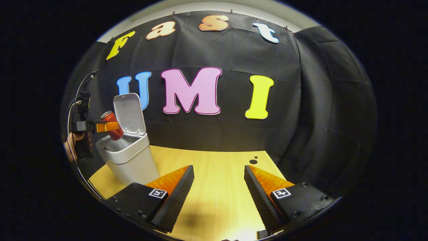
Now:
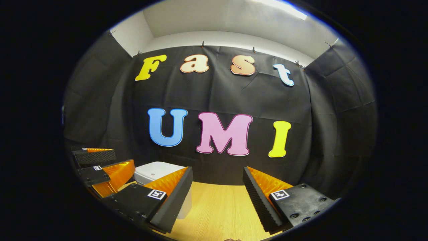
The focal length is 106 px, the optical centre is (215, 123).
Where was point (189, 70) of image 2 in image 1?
[154, 36]
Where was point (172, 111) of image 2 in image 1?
[136, 76]
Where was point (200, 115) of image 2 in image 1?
[162, 74]
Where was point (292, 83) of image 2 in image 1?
[276, 40]
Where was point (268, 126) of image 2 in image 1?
[243, 80]
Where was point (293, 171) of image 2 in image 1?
[278, 138]
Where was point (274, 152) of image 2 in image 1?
[252, 112]
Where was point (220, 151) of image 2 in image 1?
[187, 110]
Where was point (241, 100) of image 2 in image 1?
[209, 54]
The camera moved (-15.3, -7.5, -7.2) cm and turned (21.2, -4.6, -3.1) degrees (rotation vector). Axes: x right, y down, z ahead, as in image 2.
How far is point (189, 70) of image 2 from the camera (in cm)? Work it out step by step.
Match in image 1: (154, 36)
Lens distortion: too large to triangulate
Estimated depth ≈ 73.3 cm
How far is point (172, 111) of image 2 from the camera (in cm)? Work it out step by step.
Match in image 1: (136, 76)
Lens distortion: too large to triangulate
Estimated depth ≈ 71.3 cm
